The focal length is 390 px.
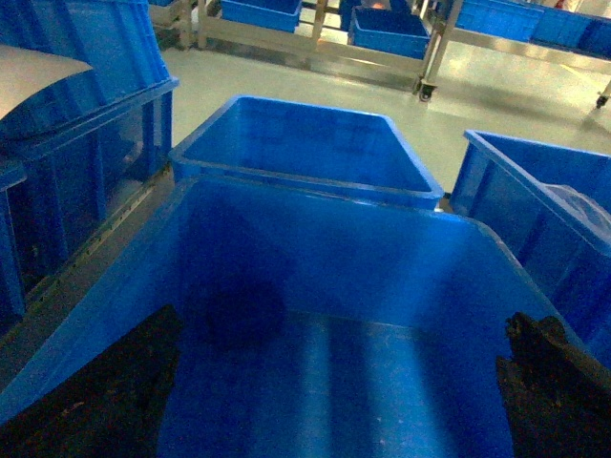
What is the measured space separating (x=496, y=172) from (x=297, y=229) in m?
0.436

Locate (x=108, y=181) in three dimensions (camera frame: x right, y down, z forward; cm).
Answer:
(-30.7, -8.5, 57.2)

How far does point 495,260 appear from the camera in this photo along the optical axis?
1.200 ft

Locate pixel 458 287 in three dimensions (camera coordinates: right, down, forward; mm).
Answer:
(155, 53, 416)

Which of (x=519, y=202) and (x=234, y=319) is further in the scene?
(x=519, y=202)

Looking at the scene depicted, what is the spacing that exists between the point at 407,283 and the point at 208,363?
0.768ft

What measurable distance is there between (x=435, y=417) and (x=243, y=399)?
18.9cm

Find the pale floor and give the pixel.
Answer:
(286,81)

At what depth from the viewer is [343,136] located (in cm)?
81.2

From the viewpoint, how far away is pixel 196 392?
362mm

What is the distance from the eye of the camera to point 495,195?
677 millimetres

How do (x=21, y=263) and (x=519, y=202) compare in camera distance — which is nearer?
(x=21, y=263)

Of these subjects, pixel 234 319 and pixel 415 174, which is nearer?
pixel 234 319

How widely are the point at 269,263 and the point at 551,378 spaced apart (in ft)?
1.235

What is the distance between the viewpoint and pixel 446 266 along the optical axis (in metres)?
0.433

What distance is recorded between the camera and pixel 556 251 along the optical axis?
501 mm

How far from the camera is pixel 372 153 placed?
2.653 ft

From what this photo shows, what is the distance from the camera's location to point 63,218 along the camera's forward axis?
1.534 feet
